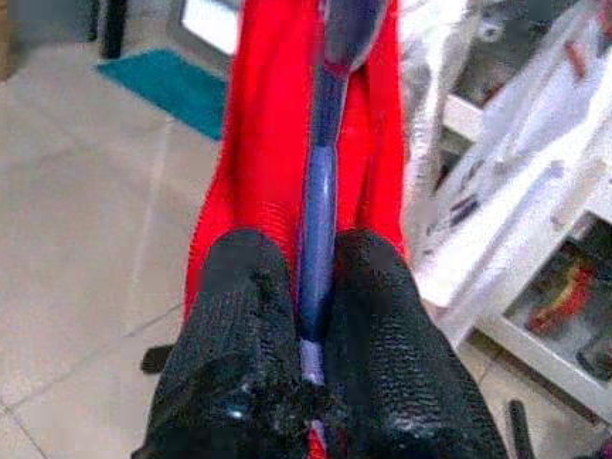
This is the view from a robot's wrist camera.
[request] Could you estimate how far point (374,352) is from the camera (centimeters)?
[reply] I'd say 6.8 centimeters.
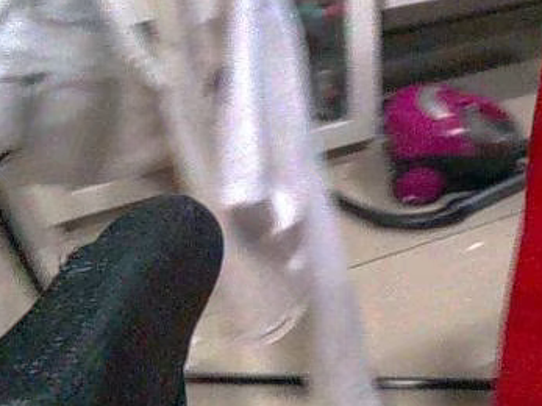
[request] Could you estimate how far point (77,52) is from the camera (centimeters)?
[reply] I'd say 43.8 centimeters.
